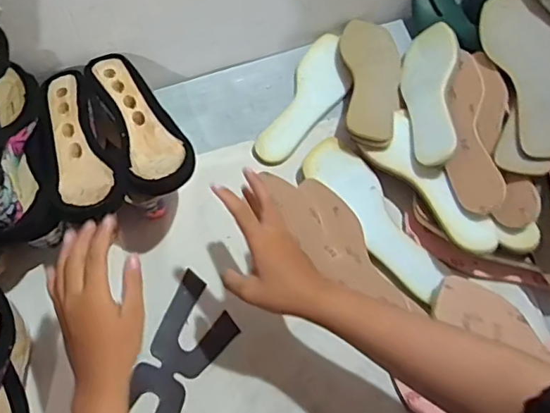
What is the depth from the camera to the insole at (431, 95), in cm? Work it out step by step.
Opposite edges: (434, 24), (431, 167)
Actual size parallel to the image plane ≈ 19.4 cm
Size in pixels = √((434 − 431)² + (167 − 24)²) = 143 px
Focal length ≈ 520 px
Depth = focal length × actual size / size in pixels = 520 × 19.4 / 143 = 70.5 cm
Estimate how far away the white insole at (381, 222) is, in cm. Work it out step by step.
Opposite edges: (314, 146), (439, 289)
Actual size parallel to the image plane ≈ 24.1 cm
Size in pixels = √((439 − 314)² + (289 − 146)²) = 190 px
Depth = focal length × actual size / size in pixels = 520 × 24.1 / 190 = 66.0 cm
